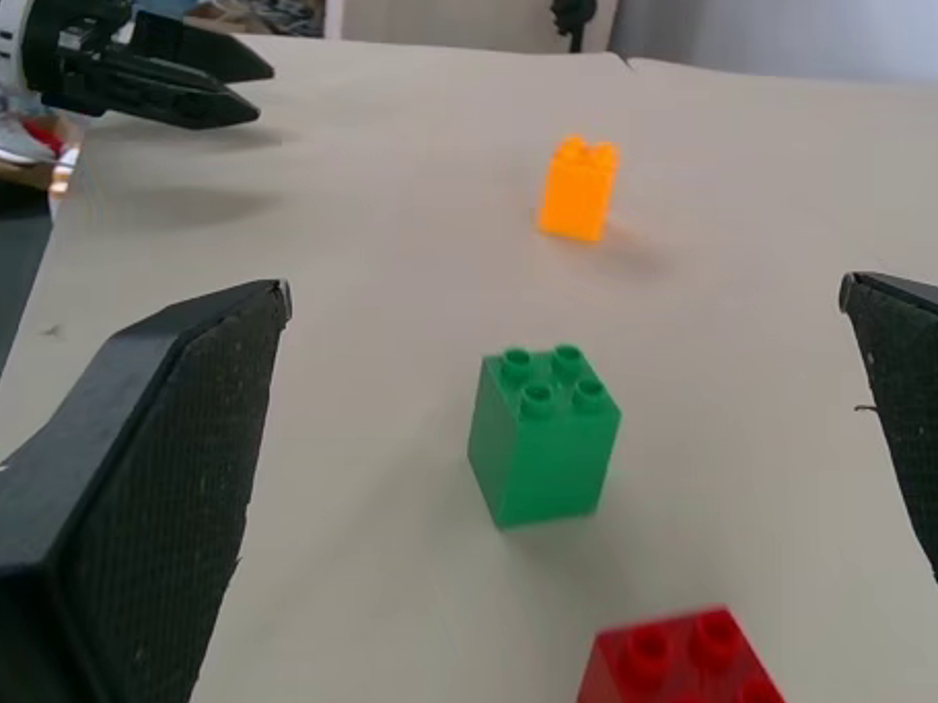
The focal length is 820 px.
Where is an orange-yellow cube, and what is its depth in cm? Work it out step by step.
Pixel: (574, 208)
Edge pixels: (568, 238), (588, 145)
Size in the image = √((588 − 568)² + (238 − 145)²) = 95 px
Actual size ≈ 4.7 cm
Depth = focal length × actual size / size in the image = 820 × 4.7 / 95 = 40.6 cm
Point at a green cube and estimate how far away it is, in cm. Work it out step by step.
Pixel: (542, 436)
Edge pixels: (538, 354), (551, 518)
Size in the image = √((551 − 538)² + (518 − 354)²) = 165 px
Actual size ≈ 4.8 cm
Depth = focal length × actual size / size in the image = 820 × 4.8 / 165 = 23.9 cm
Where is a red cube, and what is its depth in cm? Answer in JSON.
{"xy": [690, 673], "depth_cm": 15.7}
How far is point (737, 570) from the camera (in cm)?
23.3
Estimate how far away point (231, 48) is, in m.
0.483
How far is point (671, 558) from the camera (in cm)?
23.3
